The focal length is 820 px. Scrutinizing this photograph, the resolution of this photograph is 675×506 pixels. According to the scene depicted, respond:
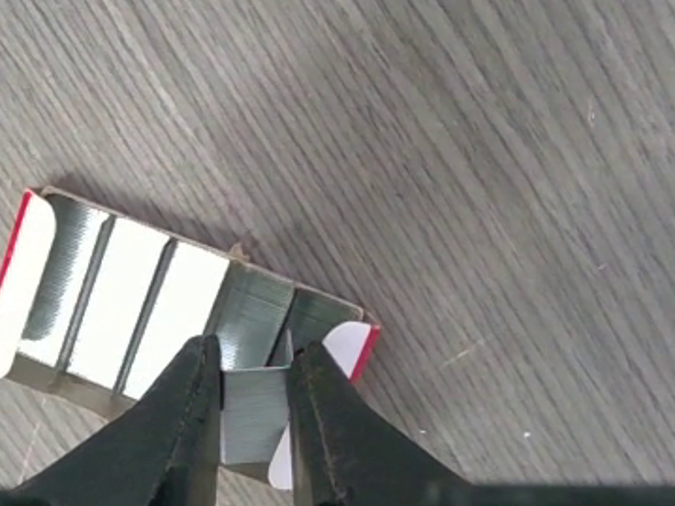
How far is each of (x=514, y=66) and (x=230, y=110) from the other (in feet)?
0.177

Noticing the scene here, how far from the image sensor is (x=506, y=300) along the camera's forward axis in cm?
16.5

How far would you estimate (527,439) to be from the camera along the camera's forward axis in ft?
0.562

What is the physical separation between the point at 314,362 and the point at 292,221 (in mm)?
41

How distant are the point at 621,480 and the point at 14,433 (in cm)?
12.9

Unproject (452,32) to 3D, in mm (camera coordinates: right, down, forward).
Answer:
(21, -41, 153)

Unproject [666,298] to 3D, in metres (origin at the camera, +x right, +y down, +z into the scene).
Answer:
(0.064, 0.009, 0.164)

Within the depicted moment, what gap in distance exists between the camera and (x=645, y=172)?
6.26 inches

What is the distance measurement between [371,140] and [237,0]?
1.43 inches

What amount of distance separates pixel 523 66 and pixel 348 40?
0.033m

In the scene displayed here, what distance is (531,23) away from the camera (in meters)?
0.153

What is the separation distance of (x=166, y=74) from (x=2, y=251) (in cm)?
5.0

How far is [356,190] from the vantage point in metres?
0.160

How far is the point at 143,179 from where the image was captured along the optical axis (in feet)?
0.523

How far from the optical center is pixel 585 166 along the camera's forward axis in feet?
0.521

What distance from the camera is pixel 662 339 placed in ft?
0.546

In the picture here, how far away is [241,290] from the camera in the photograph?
16.0 centimetres

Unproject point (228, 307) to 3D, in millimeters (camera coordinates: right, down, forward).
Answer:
(-22, 11, 160)
